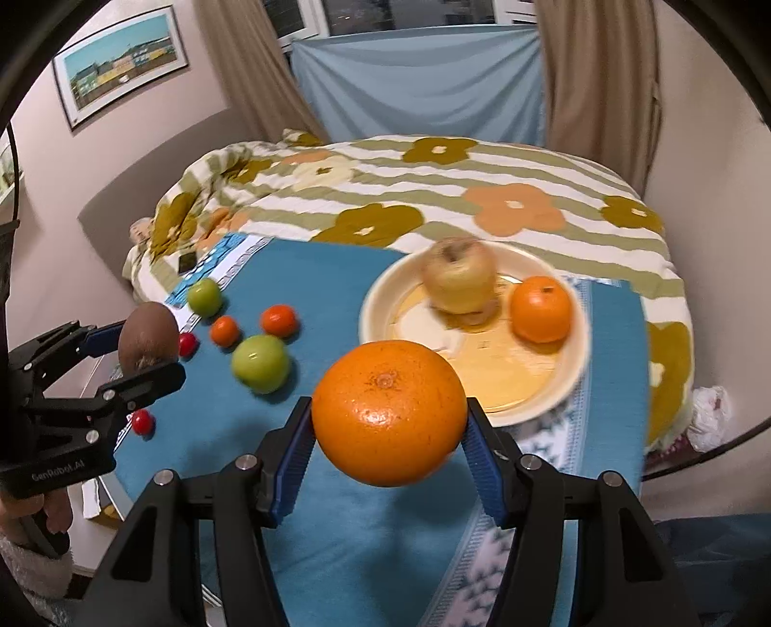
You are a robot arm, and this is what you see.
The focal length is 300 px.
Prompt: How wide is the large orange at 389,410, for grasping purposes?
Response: 2.1 inches

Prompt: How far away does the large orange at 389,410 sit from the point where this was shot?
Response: 3.5 inches

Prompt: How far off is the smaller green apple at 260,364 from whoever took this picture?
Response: 9.3 inches

